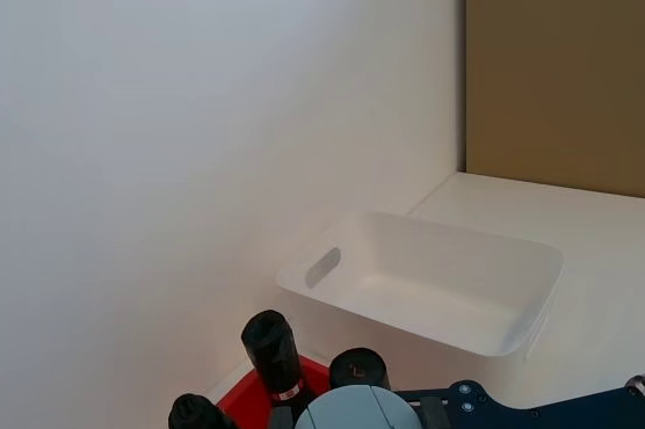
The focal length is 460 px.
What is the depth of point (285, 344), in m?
0.408
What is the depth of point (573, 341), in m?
0.557
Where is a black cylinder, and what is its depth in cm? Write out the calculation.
Location: (357, 366)
Edge pixels: (329, 367), (385, 369)
Span in the image = sqrt((385 - 329)^2 + (369 - 367)^2) = 56 px
True span: about 4.4 cm
Distance = focal length * true span / span in the image = 460 * 4.4 / 56 = 36.1 cm
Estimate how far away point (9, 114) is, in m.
0.349
